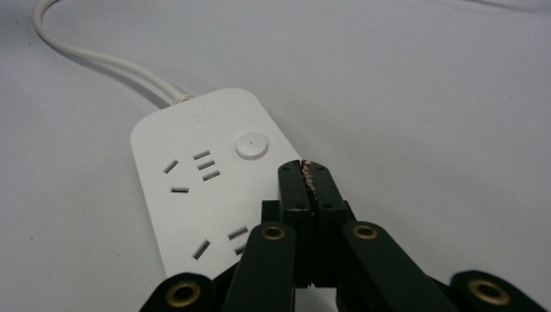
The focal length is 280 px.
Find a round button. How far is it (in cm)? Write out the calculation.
Pixel: (251, 144)
Opposite edges: (235, 146), (267, 146)
Apparent size = 267 - 235 = 32 px
Physical size ≈ 1.4 cm
Distance from the camera = focal length · physical size / apparent size = 280 · 1.4 / 32 = 12.2 cm
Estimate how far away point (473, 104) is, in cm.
18.9
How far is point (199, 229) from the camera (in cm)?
10.8
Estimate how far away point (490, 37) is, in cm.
23.6
